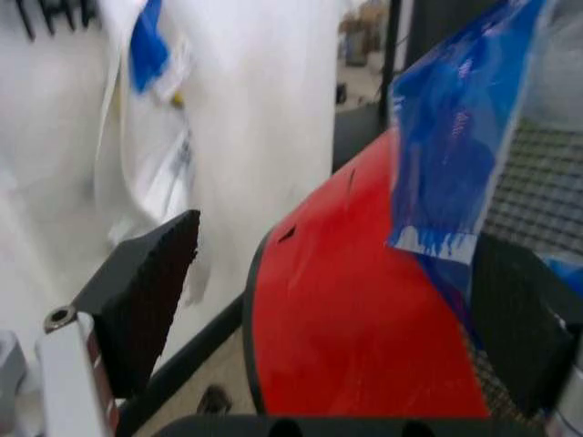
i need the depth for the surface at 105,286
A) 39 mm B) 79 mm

B) 79 mm

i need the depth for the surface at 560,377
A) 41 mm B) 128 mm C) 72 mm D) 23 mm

C) 72 mm

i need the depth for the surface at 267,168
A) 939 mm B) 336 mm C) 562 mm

C) 562 mm

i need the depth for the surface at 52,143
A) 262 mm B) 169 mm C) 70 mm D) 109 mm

A) 262 mm

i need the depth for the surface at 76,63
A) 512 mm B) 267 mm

B) 267 mm

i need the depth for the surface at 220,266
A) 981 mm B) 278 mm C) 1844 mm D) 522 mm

D) 522 mm

